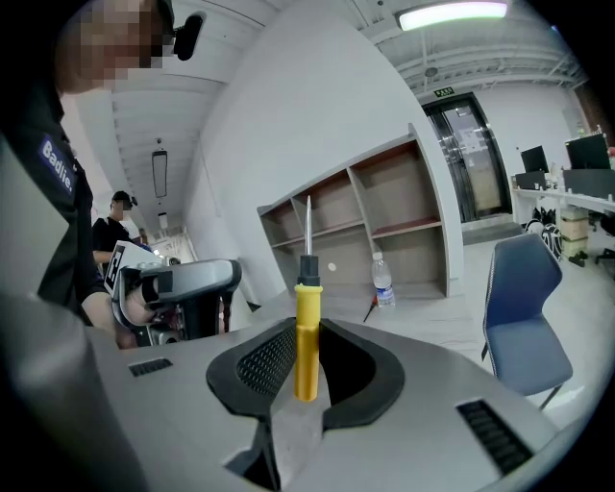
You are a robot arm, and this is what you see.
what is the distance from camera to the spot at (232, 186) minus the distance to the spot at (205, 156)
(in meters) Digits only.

-0.188

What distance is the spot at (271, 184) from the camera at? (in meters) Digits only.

0.858

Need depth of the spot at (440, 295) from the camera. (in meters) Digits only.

0.396

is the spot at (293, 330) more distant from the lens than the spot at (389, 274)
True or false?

false

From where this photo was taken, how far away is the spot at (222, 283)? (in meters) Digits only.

0.111

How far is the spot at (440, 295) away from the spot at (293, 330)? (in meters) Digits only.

0.576

